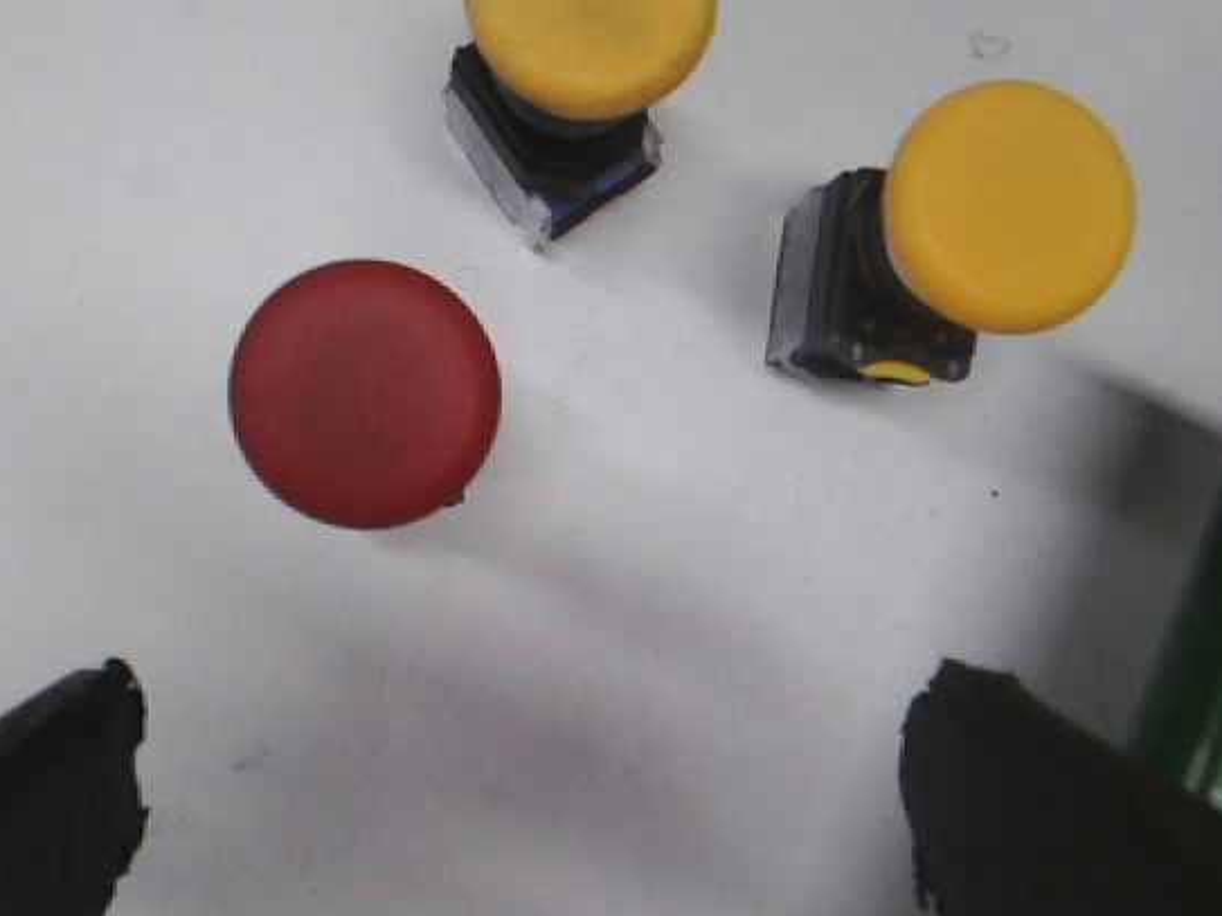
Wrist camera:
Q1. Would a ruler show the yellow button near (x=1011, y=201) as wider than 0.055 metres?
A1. No.

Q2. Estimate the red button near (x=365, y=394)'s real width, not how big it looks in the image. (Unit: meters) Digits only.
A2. 0.038

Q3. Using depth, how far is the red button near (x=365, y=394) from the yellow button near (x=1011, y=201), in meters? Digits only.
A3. 0.101

